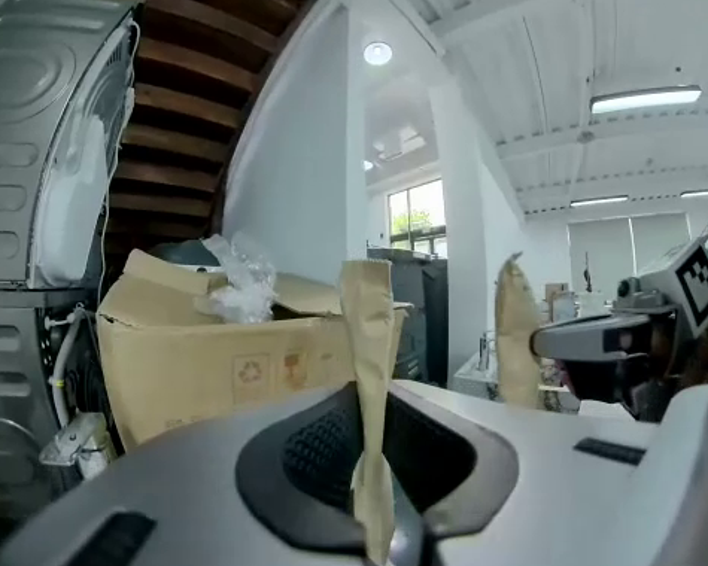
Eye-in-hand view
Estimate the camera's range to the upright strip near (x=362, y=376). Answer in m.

0.095m

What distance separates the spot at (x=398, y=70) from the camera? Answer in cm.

195.5cm

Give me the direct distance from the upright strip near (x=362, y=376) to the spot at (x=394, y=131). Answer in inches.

142.7in

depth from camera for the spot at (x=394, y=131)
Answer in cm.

287.3cm

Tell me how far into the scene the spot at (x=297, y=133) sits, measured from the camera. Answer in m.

0.994m

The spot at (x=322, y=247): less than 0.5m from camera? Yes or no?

no

